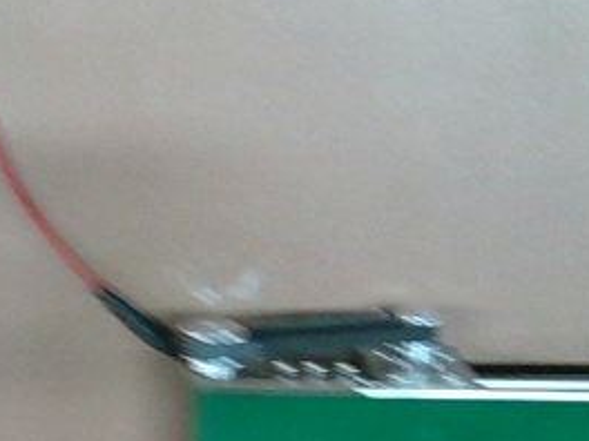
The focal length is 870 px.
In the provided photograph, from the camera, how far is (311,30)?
17.39 inches

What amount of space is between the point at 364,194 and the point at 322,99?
5.3cm

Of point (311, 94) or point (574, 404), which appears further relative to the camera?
point (311, 94)

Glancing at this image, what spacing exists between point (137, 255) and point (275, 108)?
104 mm

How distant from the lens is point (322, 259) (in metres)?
0.463

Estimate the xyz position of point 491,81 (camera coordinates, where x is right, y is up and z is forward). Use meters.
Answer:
(0.094, 0.067, 0.453)

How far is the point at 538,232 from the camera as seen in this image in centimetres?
46.8

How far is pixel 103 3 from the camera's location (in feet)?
1.417

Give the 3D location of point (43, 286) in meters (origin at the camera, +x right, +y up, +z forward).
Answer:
(-0.136, -0.035, 0.455)

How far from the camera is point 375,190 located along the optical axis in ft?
1.504

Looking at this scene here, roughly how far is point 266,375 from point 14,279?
5.96 inches

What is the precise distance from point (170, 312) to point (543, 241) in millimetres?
197

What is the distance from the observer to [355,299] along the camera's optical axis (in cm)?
46.8

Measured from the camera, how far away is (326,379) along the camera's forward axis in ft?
1.346

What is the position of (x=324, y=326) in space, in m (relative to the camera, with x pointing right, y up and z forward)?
(0.014, -0.052, 0.425)

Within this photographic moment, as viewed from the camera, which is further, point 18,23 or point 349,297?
point 349,297

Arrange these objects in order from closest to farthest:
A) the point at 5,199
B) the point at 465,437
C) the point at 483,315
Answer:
the point at 465,437
the point at 5,199
the point at 483,315

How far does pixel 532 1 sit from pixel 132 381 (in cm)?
27.9

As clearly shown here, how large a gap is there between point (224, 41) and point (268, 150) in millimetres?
58

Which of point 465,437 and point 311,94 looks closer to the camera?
point 465,437

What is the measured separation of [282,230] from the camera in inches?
18.06

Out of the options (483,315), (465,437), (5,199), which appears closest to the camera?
(465,437)

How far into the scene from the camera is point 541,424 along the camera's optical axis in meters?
0.413
